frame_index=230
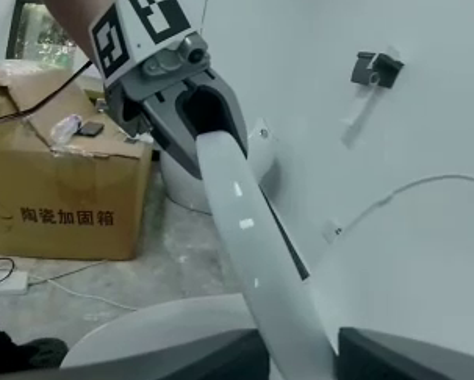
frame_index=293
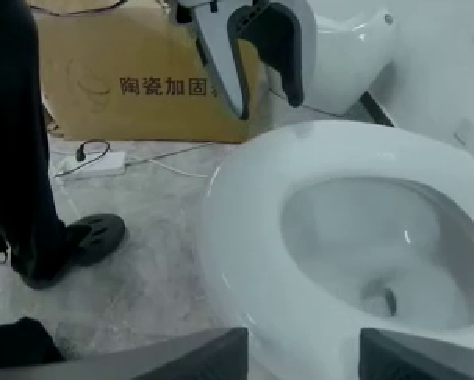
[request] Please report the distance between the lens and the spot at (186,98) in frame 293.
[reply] Approximately 74 centimetres.
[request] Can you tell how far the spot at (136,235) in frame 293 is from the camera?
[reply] Approximately 57 centimetres.
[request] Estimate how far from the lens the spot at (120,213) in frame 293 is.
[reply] Approximately 61 centimetres.
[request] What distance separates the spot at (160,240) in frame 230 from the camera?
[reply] Approximately 113 centimetres.
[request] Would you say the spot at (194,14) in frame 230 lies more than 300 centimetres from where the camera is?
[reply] Nope.
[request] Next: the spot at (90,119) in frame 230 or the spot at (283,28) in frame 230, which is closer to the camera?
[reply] The spot at (90,119) in frame 230.
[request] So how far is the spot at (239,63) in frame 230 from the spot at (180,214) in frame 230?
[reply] Approximately 108 centimetres.
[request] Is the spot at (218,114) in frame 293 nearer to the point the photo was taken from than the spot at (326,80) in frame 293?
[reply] Yep.
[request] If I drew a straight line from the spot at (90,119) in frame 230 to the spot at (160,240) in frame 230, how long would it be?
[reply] Approximately 62 centimetres.
